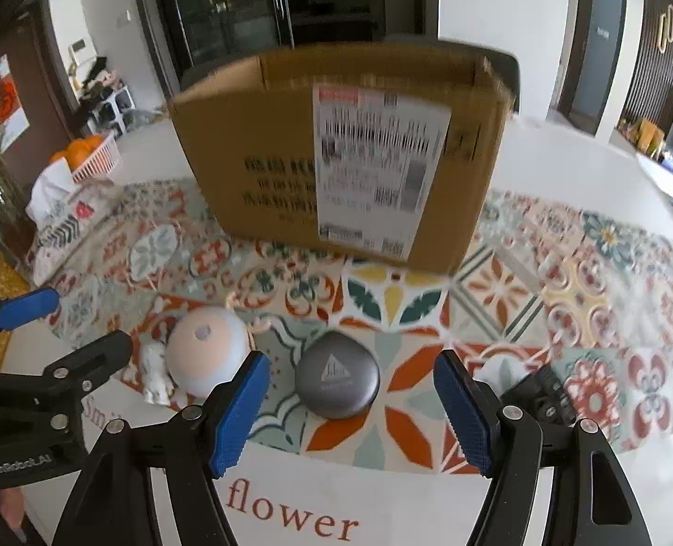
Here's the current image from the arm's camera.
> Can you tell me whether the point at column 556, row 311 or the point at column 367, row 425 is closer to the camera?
the point at column 367, row 425
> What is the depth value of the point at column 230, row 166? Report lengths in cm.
19.7 centimetres
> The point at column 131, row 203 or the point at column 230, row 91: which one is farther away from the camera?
the point at column 131, row 203
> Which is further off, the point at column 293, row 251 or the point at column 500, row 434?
the point at column 293, row 251
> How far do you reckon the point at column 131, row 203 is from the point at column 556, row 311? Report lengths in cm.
56.7 centimetres
